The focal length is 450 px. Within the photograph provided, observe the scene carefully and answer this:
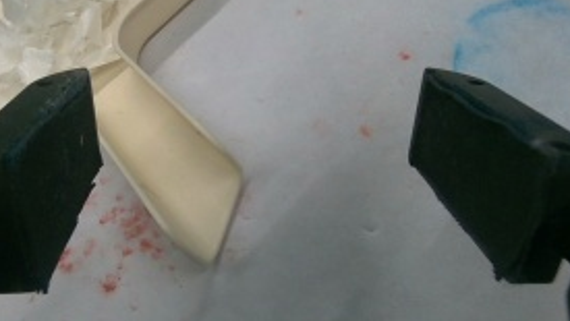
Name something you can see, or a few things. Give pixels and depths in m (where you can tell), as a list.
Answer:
- cream dustpan (135, 34): 0.166 m
- faint blue ring (544, 59)

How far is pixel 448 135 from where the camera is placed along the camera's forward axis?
0.095 m

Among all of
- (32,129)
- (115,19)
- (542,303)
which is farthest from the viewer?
(115,19)

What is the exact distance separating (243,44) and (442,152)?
0.092 metres

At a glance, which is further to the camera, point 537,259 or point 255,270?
point 255,270

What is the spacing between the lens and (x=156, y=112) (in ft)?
0.527

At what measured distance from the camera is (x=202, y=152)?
0.151 metres

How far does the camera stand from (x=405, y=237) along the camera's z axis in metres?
0.130

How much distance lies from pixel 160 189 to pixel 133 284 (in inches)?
1.23

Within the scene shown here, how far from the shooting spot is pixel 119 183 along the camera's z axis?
0.153 m

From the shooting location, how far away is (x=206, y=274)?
137 millimetres

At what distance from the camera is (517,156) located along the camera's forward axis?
0.257ft

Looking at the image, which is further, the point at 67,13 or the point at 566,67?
the point at 67,13

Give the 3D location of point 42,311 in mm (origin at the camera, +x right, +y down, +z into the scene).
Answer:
(-79, 50, 142)

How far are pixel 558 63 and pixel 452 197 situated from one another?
2.88 inches

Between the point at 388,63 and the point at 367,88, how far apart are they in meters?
0.011

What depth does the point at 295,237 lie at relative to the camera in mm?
136

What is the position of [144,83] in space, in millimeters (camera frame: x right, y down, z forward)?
(-54, -29, 167)
